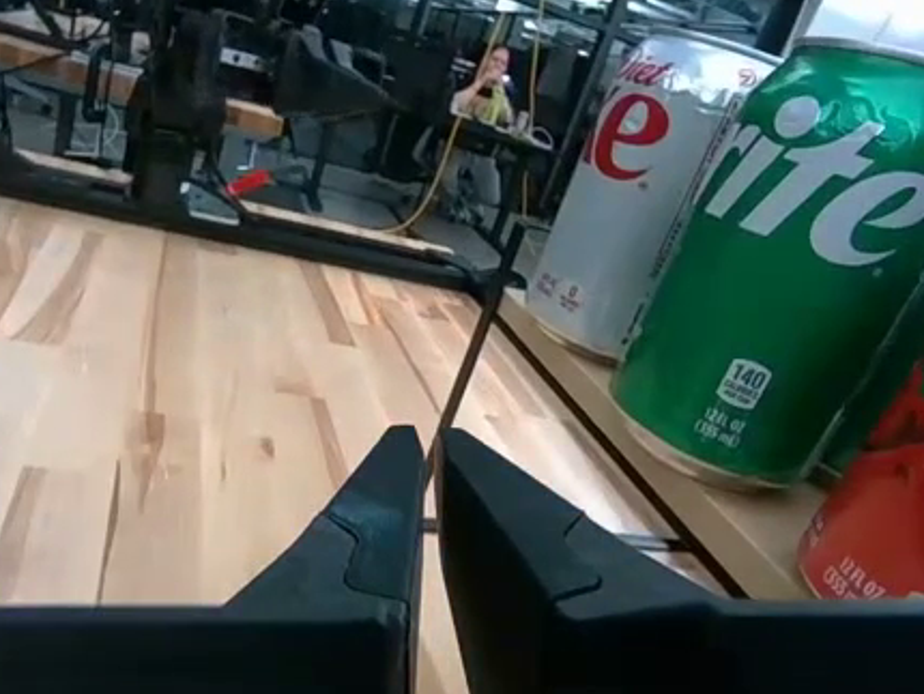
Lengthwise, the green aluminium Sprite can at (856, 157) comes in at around 12.4 cm.
